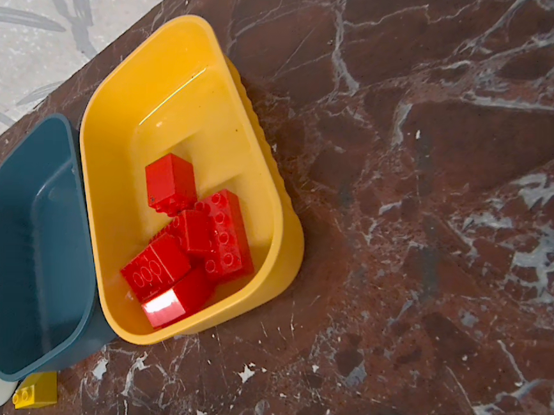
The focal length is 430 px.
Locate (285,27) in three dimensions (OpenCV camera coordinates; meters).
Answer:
(0.004, -0.150, 0.394)

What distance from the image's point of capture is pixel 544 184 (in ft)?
0.947

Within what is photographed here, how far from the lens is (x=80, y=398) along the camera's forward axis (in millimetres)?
392

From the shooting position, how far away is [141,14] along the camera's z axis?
52.0 centimetres

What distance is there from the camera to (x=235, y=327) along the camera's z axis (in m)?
0.343

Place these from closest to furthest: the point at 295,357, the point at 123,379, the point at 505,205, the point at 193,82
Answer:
the point at 505,205 → the point at 295,357 → the point at 123,379 → the point at 193,82

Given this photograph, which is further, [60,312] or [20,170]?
[20,170]

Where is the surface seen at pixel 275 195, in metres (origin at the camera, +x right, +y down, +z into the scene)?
(-0.004, -0.007, 0.278)

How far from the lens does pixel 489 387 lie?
0.899 ft

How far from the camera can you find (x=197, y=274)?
33.3 cm

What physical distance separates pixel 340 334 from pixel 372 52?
0.635 ft

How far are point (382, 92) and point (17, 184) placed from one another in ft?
1.350

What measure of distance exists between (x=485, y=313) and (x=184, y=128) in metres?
0.268

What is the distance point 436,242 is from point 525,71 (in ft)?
0.354

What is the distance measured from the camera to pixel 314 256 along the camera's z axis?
33.1cm

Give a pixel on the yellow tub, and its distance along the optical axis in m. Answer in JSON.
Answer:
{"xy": [184, 75], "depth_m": 0.417}

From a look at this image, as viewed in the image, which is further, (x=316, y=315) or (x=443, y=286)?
(x=316, y=315)

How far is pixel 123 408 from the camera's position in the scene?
1.209ft
